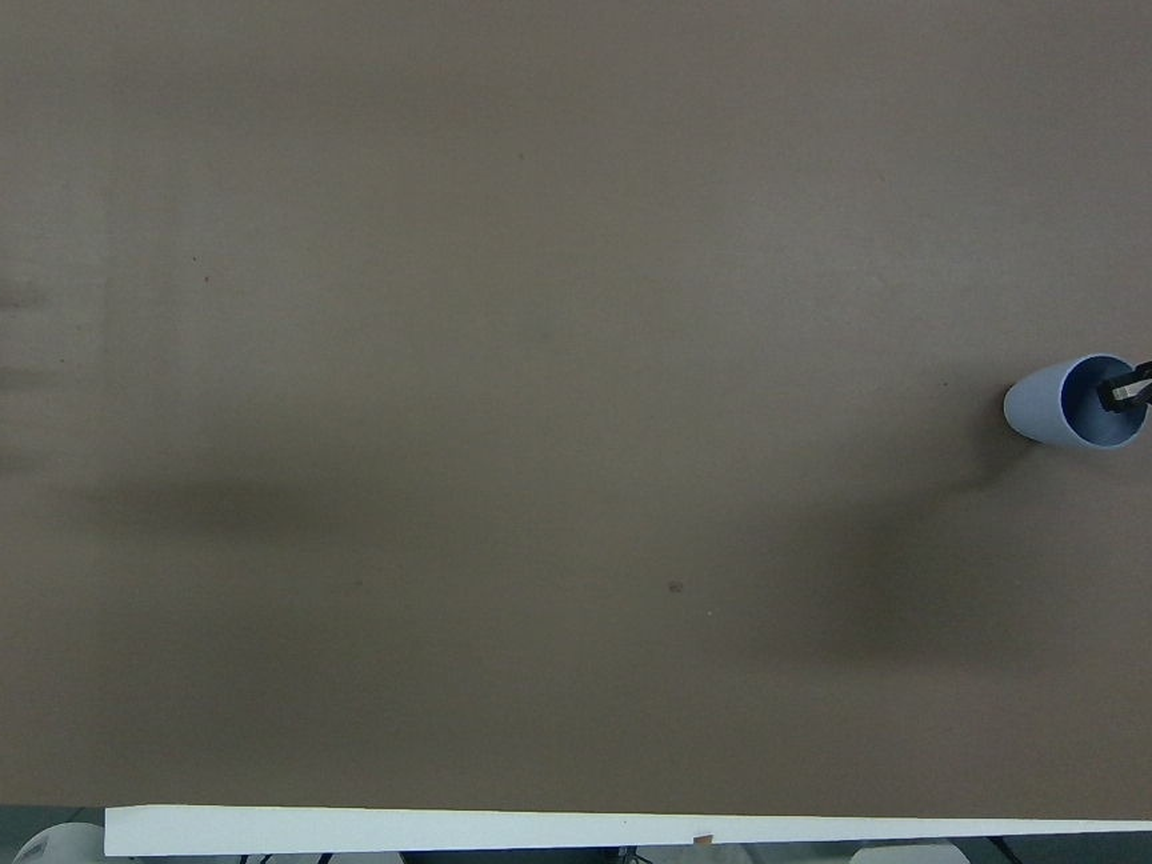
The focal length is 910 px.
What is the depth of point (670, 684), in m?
0.83
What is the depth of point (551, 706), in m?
0.82
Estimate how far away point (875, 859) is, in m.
0.90
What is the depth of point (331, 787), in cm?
81.8
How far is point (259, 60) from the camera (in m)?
0.88
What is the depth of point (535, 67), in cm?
88.1
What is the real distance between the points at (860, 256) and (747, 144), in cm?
15.2
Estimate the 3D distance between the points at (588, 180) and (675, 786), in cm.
56.5
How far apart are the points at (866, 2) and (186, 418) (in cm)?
76.6
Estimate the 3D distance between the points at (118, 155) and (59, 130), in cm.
6.5
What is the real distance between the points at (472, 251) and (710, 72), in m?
0.29
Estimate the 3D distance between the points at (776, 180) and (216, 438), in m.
0.58
